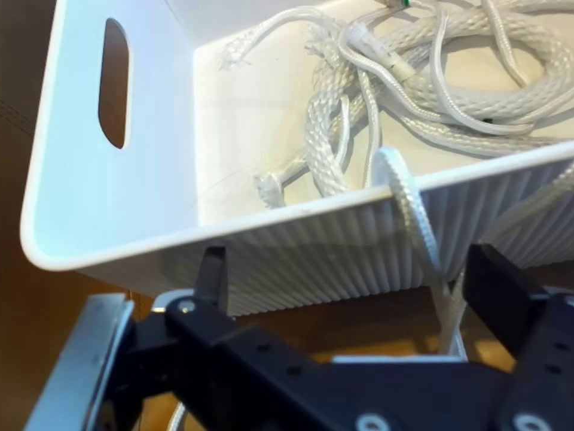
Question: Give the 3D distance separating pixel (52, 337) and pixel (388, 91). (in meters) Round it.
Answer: About 0.28 m

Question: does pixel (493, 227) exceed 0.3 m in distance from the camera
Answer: No

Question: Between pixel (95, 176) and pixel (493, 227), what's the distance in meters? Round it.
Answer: About 0.19 m

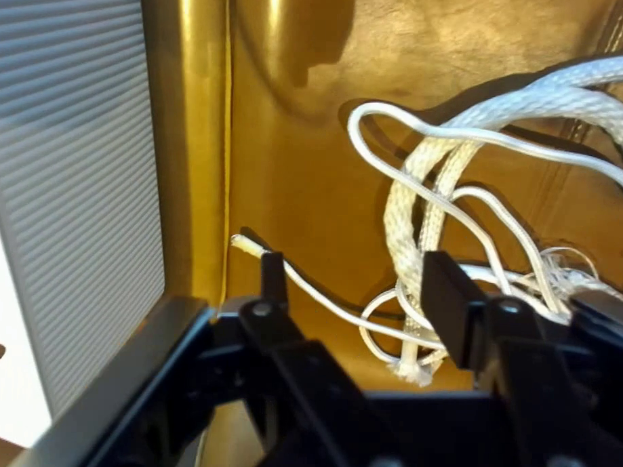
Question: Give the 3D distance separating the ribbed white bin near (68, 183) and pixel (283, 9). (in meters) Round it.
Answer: About 0.17 m

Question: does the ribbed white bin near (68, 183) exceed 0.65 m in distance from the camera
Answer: No

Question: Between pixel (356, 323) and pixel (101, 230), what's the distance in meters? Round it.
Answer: About 0.21 m

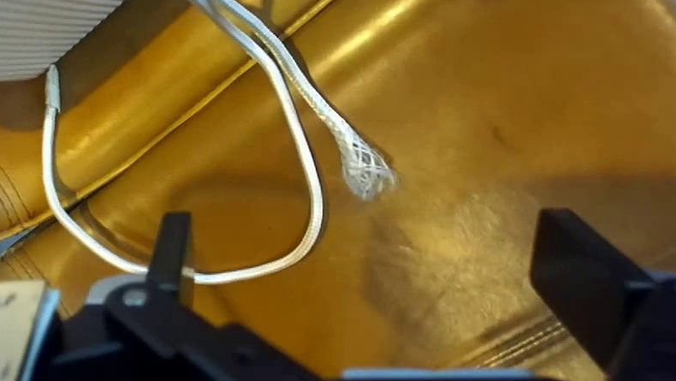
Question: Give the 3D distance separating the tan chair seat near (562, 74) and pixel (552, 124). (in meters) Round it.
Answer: About 0.03 m

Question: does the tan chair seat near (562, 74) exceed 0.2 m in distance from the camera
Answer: Yes

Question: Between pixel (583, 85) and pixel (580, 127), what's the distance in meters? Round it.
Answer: About 0.02 m

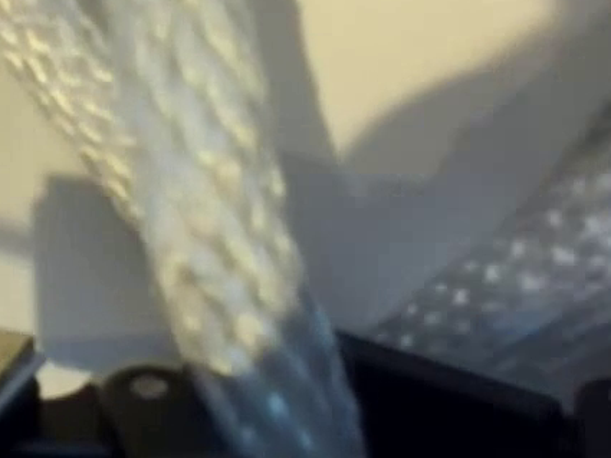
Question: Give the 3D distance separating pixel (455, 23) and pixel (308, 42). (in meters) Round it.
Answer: About 0.02 m

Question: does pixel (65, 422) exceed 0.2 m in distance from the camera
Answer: No

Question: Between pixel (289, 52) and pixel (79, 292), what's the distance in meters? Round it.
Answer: About 0.05 m

